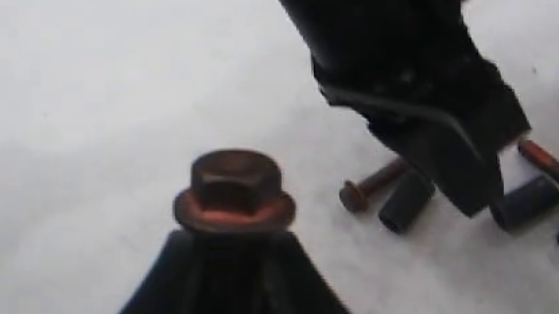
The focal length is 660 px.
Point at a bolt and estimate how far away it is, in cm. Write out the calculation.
Pixel: (356, 194)
Edges: (344, 207), (387, 164)
Apparent size = √((387 - 344)² + (207 - 164)²) = 61 px
Actual size ≈ 3.7 cm
Depth = focal length · actual size / apparent size = 660 · 3.7 / 61 = 40.0 cm
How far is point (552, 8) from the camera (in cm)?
44.5
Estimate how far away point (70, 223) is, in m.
0.446
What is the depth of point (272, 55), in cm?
48.6
